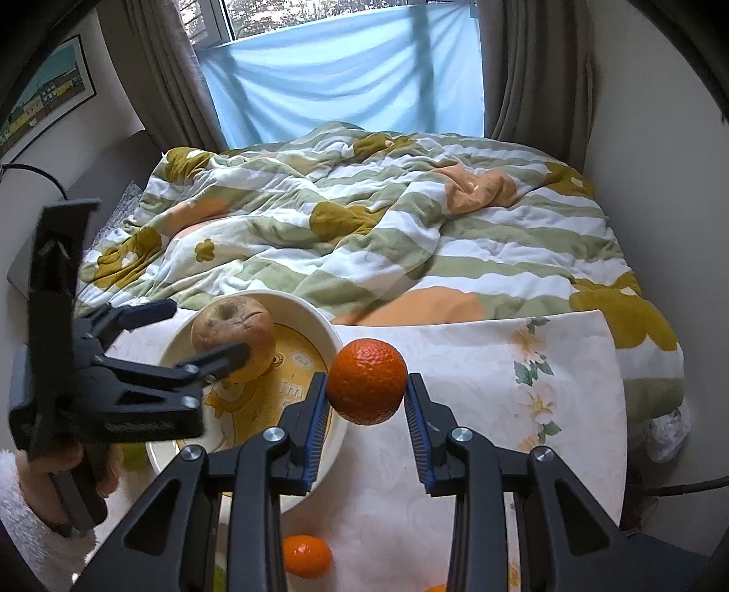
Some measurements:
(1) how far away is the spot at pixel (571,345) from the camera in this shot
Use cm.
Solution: It's about 19.6 cm away.
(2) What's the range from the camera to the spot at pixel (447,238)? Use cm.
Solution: Estimated at 57.9 cm.
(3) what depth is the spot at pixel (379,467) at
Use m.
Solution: Approximately 0.177 m.
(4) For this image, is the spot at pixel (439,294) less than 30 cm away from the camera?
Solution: No
